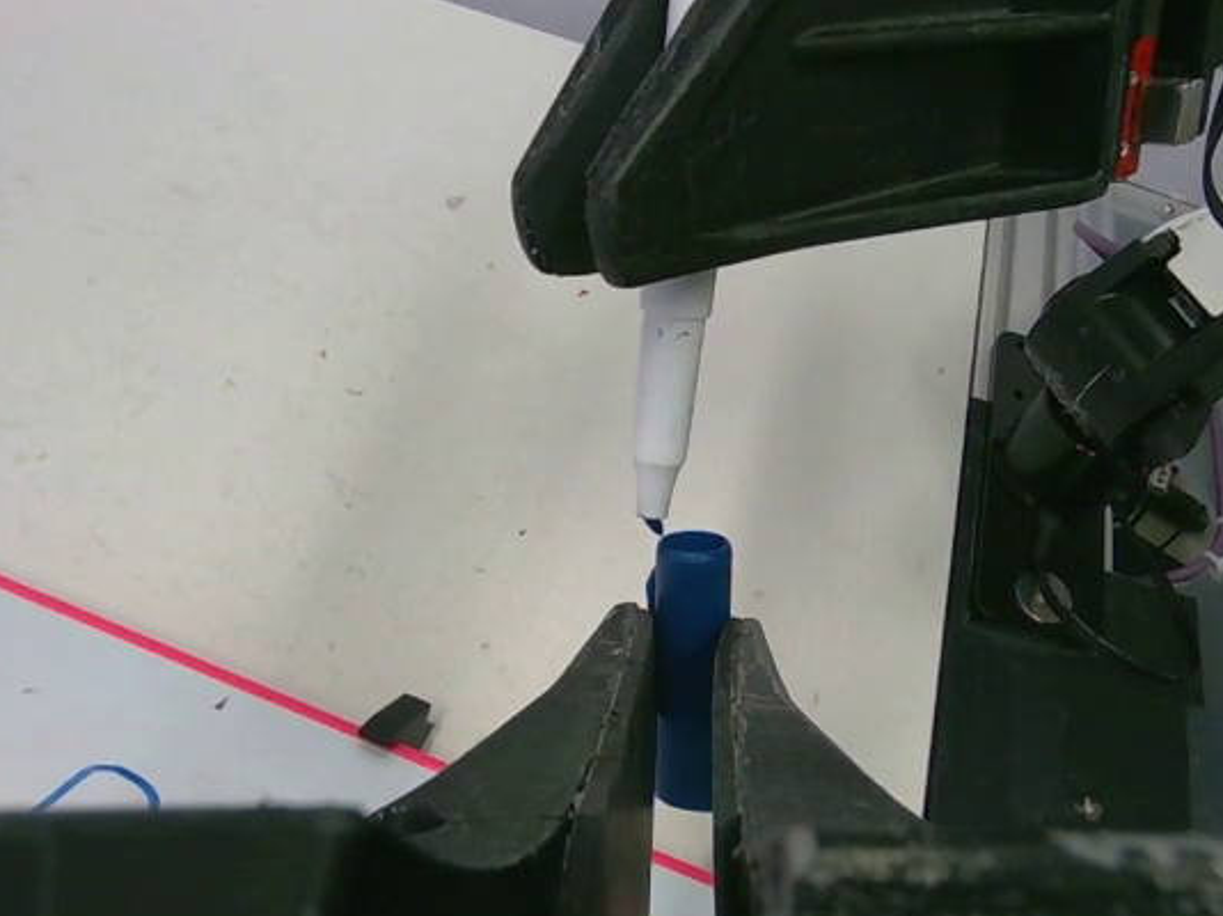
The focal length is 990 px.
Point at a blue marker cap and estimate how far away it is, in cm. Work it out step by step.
Position in the image: (690, 578)
Edges: (677, 806), (693, 532)
Apparent span = sqrt((693 - 677)**2 + (806 - 532)**2) = 274 px
True span ~ 3.9 cm
Distance from the camera = focal length * true span / apparent span = 990 * 3.9 / 274 = 14.1 cm
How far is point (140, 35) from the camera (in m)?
0.595
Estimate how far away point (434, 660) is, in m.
0.430
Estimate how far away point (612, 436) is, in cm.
51.0
